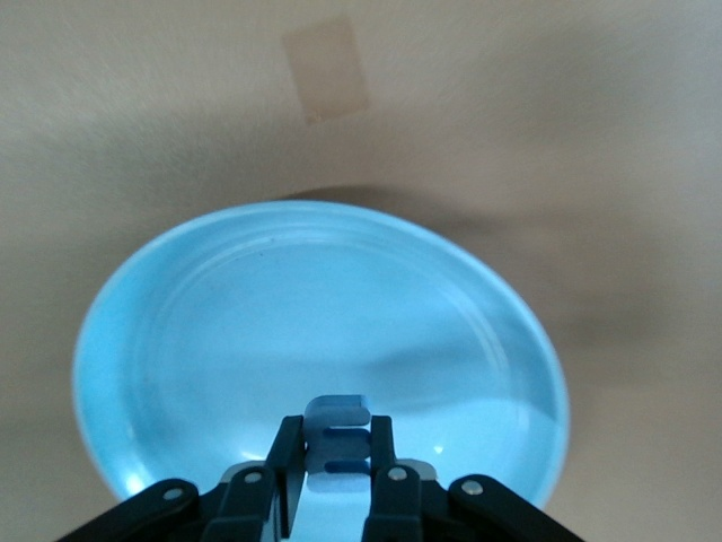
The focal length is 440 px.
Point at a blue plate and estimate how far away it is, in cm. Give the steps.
Location: (262, 307)
Edges: (77, 346), (555, 355)
Size in pixels = sqrt((555 - 77)**2 + (355 - 346)**2) = 478 px
True size ~ 18.0 cm
Depth = focal length * true size / size in pixels = 440 * 18.0 / 478 = 16.6 cm
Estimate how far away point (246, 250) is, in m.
0.164
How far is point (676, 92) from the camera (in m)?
0.144
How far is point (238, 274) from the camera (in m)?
0.171
